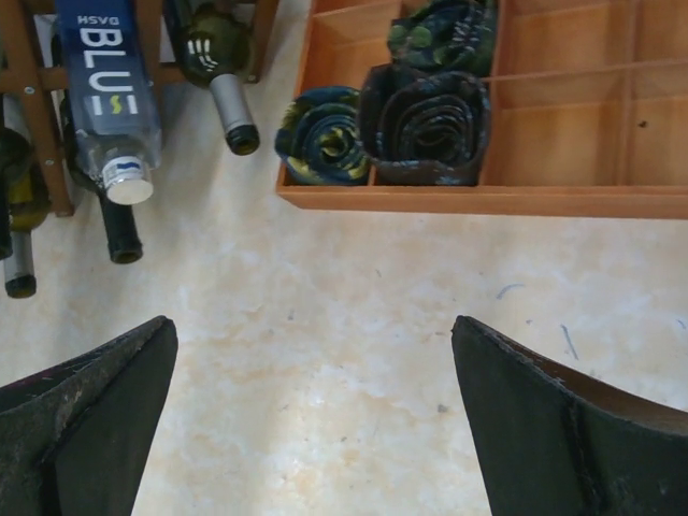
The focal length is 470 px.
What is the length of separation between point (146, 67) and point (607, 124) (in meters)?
0.361

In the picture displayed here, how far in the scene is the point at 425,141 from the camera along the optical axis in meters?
0.374

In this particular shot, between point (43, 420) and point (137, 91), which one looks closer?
point (43, 420)

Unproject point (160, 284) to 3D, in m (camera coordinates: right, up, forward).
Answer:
(-0.201, -0.029, 0.501)

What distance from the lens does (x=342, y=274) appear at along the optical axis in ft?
1.355

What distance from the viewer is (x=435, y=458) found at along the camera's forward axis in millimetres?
349

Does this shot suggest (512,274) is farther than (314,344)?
No

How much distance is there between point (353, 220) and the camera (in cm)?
42.0

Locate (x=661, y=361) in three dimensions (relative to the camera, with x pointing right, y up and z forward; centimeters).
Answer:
(20.5, -6.7, 30.5)

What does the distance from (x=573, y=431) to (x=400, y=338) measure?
301mm

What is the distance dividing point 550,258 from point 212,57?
1.071 ft

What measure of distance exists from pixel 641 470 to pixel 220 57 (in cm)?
42.4

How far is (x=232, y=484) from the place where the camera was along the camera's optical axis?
0.414 metres

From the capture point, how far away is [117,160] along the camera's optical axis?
0.338m

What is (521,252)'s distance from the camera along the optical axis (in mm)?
355

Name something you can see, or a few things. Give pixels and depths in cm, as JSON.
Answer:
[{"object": "rack", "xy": [31, 75], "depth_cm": 39.7}]

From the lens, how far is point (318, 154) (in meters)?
0.398

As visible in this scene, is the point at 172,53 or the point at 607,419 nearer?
the point at 607,419
